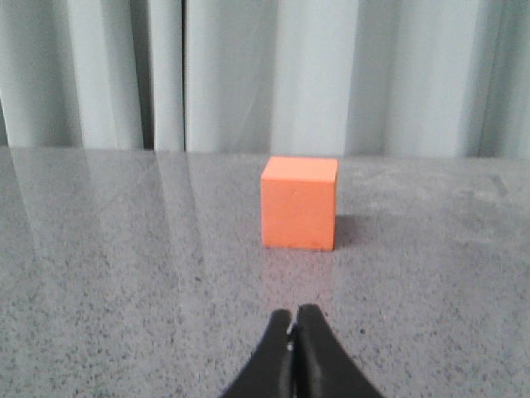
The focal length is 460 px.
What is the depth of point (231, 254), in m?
0.38
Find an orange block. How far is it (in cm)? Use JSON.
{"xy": [298, 184], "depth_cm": 36.3}
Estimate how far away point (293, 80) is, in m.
0.64
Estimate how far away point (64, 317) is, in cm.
29.3
